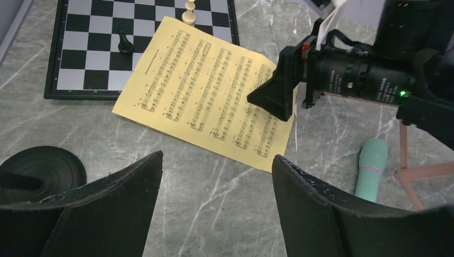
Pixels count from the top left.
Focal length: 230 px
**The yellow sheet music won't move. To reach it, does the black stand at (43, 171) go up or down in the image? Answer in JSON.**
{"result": "up"}

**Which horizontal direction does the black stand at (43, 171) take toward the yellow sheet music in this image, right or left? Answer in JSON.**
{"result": "right"}

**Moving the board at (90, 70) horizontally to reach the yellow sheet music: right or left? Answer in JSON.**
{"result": "right"}

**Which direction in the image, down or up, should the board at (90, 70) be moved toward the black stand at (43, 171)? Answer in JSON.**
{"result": "down"}

